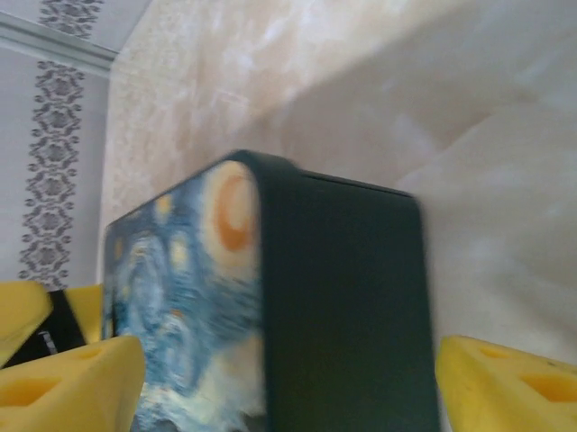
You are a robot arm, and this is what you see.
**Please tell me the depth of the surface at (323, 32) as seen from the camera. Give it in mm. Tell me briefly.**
I'd estimate 185 mm.

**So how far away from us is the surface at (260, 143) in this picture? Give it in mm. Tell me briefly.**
I'd say 225 mm.

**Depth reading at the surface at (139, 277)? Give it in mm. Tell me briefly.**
That's 156 mm.

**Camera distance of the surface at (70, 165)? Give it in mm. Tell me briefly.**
Maybe 623 mm.

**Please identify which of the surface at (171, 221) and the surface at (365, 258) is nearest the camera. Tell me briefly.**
It looks like the surface at (365, 258) is nearer.

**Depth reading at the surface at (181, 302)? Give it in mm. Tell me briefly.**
That's 120 mm.

